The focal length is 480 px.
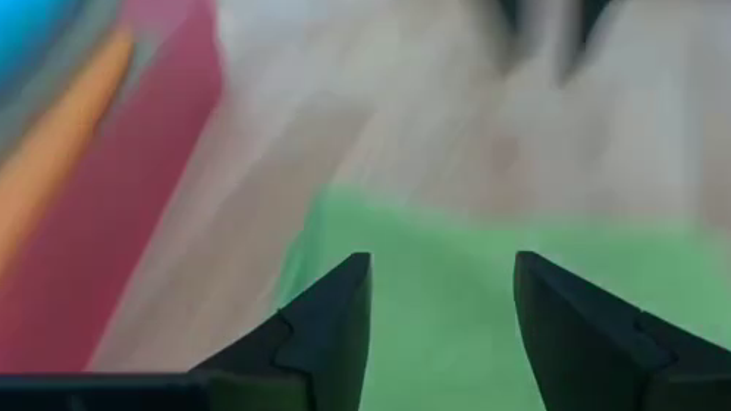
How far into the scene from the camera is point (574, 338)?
76 mm

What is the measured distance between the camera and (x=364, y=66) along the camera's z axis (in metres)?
0.353

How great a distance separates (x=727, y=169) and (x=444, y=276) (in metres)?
0.181

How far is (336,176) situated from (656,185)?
0.181 m

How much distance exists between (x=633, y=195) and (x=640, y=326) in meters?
0.212

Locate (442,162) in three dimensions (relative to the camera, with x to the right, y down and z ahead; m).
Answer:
(0.046, -0.026, 0.279)

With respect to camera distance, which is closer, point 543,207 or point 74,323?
point 74,323

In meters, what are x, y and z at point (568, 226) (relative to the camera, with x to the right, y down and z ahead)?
(0.106, 0.011, 0.239)

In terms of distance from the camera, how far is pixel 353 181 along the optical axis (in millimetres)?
275

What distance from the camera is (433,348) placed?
0.668 feet

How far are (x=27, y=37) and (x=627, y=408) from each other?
26.3 centimetres

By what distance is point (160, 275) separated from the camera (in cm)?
24.2

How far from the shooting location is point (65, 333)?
20.5 cm

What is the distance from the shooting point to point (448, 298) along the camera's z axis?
21.9 centimetres

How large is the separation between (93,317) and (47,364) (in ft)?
0.084

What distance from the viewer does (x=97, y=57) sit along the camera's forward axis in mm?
270

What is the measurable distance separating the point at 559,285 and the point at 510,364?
0.125 m

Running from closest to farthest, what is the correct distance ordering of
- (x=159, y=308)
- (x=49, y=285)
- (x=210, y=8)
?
(x=49, y=285) < (x=159, y=308) < (x=210, y=8)

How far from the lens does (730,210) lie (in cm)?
23.7

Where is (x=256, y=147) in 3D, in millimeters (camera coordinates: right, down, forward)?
(-67, -36, 301)

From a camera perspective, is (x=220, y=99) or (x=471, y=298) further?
(x=220, y=99)

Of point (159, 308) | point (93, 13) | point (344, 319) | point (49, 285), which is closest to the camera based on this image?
point (344, 319)

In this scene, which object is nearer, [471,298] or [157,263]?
[471,298]
